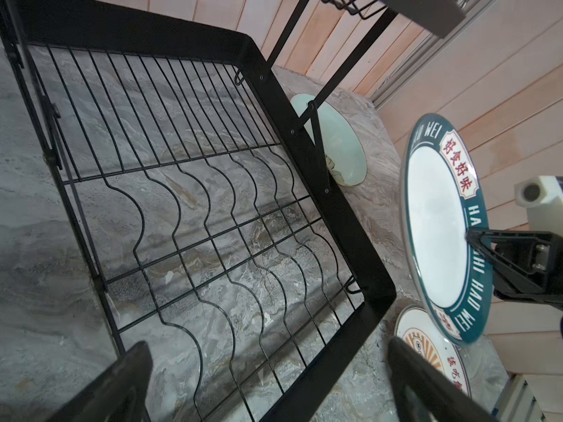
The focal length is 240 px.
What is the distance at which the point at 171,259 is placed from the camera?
23.6cm

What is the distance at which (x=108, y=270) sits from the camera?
0.669 ft

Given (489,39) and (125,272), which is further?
(489,39)

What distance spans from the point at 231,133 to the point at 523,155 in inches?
24.32

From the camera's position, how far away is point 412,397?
0.264 ft

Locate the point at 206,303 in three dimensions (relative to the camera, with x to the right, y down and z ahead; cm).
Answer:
(-7.6, 8.6, 23.0)

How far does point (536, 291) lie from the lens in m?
0.259

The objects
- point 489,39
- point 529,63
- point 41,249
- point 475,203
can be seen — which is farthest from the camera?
point 489,39

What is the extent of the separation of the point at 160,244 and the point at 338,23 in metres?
0.546

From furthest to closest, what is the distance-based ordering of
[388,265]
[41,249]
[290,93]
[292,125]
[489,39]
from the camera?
[489,39], [290,93], [388,265], [292,125], [41,249]

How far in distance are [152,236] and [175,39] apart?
241 millimetres

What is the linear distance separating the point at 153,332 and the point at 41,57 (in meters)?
0.298

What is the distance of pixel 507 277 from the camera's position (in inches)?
10.81

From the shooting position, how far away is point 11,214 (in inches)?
7.19

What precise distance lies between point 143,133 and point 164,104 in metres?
0.058

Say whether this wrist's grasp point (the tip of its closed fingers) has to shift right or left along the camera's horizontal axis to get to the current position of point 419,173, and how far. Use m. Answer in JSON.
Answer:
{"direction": "right", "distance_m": 0.143}

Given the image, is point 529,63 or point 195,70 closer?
point 195,70

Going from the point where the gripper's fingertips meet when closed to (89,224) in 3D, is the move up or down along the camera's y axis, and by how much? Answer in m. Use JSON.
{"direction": "up", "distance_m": 0.042}

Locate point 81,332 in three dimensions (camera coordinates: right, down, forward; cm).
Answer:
(-16.1, 9.1, 17.8)

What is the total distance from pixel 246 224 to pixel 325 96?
0.179 metres

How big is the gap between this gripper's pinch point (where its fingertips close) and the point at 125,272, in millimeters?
171

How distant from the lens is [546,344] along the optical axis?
51.8cm

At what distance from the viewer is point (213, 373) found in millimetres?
217

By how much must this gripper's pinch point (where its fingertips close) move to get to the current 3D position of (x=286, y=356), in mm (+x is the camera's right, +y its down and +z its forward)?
(12, 100, 171)

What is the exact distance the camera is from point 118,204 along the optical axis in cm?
22.8

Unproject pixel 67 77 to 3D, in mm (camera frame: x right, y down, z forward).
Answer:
(-236, -137, 250)

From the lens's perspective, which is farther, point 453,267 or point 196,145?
point 196,145
